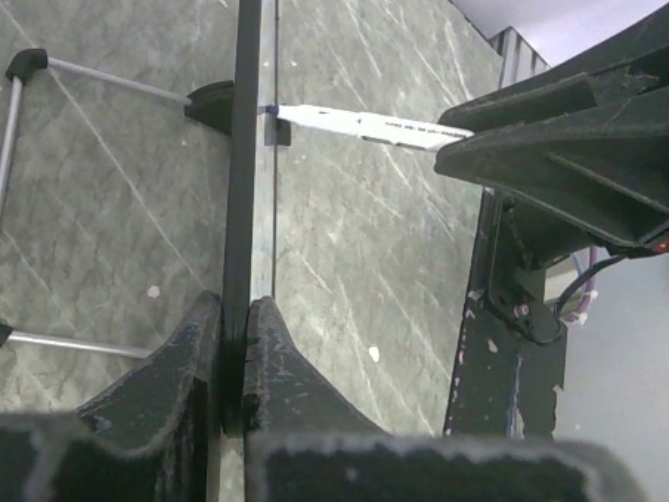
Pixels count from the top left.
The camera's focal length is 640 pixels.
**How distant is point x=581, y=372 from point x=666, y=334? (Unit: cm) Number only.**
21.3

**Estimate depth: point x=439, y=337. (Unit: cm) Number only.**
47.4

**Identify the one closer to the camera: point x=50, y=142 or point x=325, y=253.**
point x=50, y=142

**What distance is point x=424, y=417 from the camera at? (Unit: cm) Number only.**
43.5

**Find the difference in distance from the camera, point x=666, y=334 versus point x=581, y=372. (Unit: cm) Number only.**
15.3

**Estimate depth: point x=626, y=384. (Unit: cm) Number only.**
63.6

